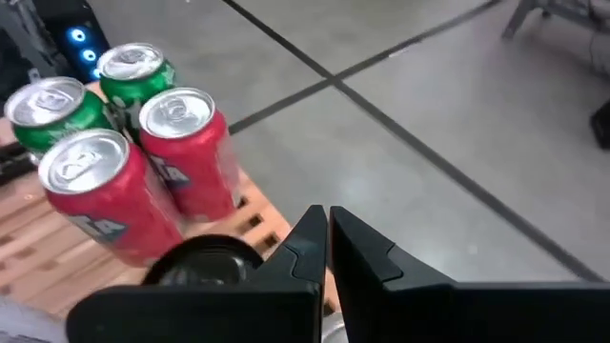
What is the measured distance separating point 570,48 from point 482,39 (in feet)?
1.972

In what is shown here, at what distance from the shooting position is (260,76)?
208.5 centimetres

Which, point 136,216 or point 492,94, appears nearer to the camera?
point 136,216

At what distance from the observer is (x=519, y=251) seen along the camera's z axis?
135.5 cm

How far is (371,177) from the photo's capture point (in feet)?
5.245

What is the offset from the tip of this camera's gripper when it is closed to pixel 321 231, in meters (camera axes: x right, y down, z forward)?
(-0.005, -0.002, -0.026)

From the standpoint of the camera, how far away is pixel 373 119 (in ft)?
6.056

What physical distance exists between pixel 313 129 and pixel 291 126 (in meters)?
0.129

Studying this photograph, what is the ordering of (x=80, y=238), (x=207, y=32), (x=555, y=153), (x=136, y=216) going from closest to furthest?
(x=136, y=216)
(x=80, y=238)
(x=555, y=153)
(x=207, y=32)

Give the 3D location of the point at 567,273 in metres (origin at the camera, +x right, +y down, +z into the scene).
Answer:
(1.119, 0.443, 1.290)

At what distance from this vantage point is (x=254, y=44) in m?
2.322

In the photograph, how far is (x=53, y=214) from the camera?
1.027ft

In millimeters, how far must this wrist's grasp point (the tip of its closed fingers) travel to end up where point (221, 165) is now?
162

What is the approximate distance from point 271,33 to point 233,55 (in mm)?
398

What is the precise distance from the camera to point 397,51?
2.262m

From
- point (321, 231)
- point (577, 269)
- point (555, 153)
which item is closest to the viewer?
point (321, 231)

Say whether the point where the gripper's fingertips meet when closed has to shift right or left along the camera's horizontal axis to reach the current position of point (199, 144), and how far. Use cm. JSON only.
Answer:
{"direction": "left", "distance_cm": 8.4}

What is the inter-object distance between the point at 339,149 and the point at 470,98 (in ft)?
3.148

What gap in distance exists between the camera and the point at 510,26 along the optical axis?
7.500 ft

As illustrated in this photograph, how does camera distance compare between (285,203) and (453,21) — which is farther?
(453,21)

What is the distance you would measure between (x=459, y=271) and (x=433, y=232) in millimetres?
190

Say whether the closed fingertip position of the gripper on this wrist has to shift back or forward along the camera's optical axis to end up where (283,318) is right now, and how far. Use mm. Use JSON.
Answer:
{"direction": "back", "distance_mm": 75}

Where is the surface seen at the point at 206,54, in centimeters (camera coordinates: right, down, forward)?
(-69.6, -83.0, 224.4)

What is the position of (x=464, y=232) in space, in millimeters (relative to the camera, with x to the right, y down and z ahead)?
(746, 294, 1412)

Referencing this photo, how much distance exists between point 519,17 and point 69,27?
2.896m

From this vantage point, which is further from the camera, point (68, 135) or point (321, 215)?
point (68, 135)

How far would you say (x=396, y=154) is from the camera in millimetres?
1686
